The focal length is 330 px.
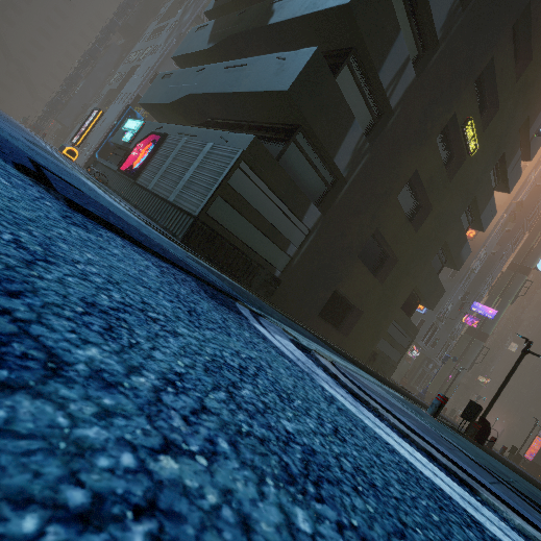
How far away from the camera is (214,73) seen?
12918 mm

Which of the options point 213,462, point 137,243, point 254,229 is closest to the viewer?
point 213,462

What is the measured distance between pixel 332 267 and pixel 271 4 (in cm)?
1010

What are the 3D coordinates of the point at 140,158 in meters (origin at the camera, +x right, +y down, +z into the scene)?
(-5.27, -4.50, 13.57)

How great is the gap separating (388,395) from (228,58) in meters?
15.4

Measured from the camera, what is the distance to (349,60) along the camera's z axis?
34.4 feet

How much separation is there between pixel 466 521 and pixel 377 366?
18.8 meters

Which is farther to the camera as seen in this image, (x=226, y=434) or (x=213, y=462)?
(x=226, y=434)

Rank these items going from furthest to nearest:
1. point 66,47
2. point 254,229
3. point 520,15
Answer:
point 66,47
point 520,15
point 254,229

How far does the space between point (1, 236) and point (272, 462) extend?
1042mm

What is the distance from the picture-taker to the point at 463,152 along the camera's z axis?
16.1m

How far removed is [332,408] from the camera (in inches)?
70.1

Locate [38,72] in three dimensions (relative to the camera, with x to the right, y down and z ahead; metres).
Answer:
(-52.69, -44.86, 76.19)

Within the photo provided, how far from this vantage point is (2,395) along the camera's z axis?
46cm

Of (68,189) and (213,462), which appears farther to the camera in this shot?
(68,189)

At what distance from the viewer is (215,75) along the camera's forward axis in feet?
41.8

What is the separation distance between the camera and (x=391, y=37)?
34.8 feet

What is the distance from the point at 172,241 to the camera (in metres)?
7.78

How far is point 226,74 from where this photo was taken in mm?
12115

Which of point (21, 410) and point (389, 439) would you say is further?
point (389, 439)

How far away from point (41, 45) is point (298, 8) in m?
93.9

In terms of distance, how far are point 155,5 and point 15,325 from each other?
56162 mm

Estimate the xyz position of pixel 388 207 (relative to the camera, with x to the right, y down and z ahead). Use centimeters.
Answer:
(491, -259, 1391)
